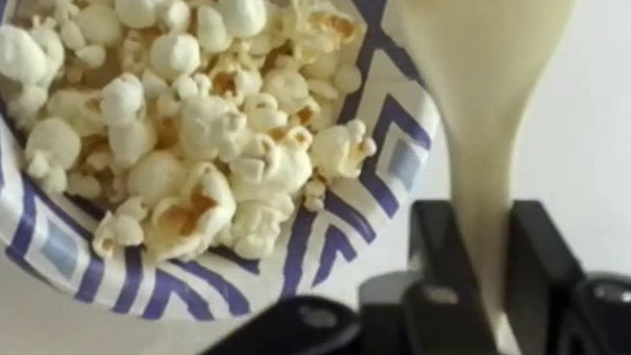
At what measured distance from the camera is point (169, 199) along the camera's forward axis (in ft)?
0.777

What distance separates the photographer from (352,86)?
0.898 feet

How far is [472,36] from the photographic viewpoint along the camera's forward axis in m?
0.162

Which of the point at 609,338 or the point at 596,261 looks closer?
the point at 609,338

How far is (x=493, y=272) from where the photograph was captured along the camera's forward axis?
6.44 inches

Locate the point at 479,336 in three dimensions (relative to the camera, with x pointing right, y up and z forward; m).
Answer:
(0.022, -0.021, 0.115)

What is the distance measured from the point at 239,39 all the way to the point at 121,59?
0.114ft

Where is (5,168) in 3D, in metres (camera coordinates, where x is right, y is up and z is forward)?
(-0.080, 0.002, 0.222)

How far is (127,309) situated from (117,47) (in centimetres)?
7.5

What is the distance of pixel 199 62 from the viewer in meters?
0.244

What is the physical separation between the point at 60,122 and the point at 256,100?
56 mm

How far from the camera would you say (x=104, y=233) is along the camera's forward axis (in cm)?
23.1

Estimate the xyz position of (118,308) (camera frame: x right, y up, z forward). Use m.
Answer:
(-0.053, -0.035, 0.232)

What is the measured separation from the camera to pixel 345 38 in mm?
261

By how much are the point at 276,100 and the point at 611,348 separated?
0.529 ft

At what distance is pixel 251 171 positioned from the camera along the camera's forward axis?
0.234 meters

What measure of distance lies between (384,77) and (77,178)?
3.87 inches

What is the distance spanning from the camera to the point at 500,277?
0.539 ft

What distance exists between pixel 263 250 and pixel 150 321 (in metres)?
0.044

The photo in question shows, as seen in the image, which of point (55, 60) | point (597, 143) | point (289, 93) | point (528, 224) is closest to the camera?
point (528, 224)

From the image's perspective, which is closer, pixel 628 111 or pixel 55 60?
pixel 55 60

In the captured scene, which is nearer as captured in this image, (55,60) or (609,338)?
(609,338)

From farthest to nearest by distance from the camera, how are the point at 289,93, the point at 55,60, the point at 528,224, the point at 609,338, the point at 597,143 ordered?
the point at 597,143 → the point at 289,93 → the point at 55,60 → the point at 528,224 → the point at 609,338
